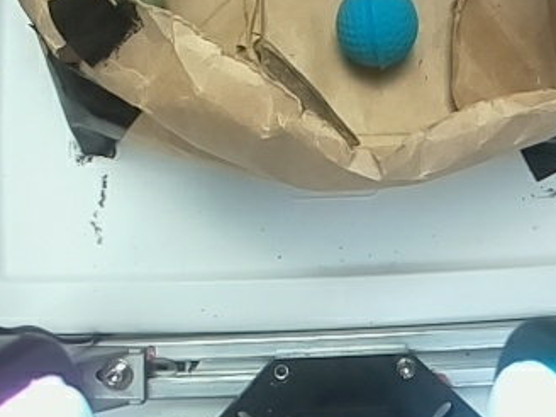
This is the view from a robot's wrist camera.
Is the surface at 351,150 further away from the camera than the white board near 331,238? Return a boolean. false
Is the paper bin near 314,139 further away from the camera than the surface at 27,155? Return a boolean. false
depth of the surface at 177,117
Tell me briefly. The surface at 177,117 sits 0.182 m from the camera.
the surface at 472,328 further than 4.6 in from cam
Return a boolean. true
